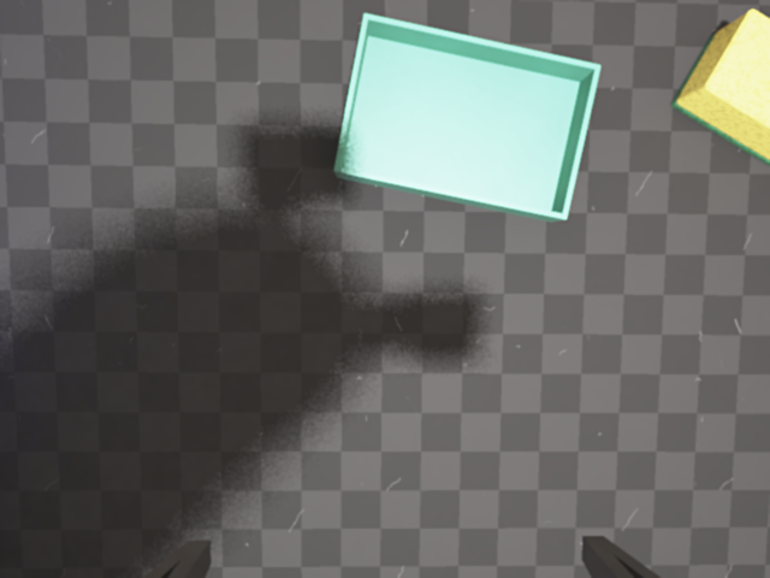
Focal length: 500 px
Question: Tell me the sideways distance I'd have to cover to line up with the tray at (465,119). Give it in cm. Roughly is fine.
Answer: right by 6 cm

Question: Which direction, left or right, aligns the end effector with the sponge at (733,86)?
Answer: right

Question: If the hand keeps moving straight where it points, how far until the fingertips are level with the tray at (465,119) (cm)? Roughly is fine.
Answer: 26 cm

Question: The spot at pixel (493,54), left or right of the fingertips, and how much (cm)? Roughly is fine.
Answer: right by 7 cm

Question: How far would my fingertips travel in a straight line to get to the spot at pixel (203,213) (cm)? Roughly is fine.
Answer: 30 cm

Question: Operator question: is the spot at pixel (318,424) to the gripper's left in this view?
Answer: yes

Question: vertical offset, wrist-cam image, gripper line to the sponge at (733,86)
Give it in cm. Roughly is fine.
Answer: up by 16 cm

Question: I'd like the distance from the camera to the sponge at (733,86). Give it in cm. Roughly is fine.
Answer: 32 cm

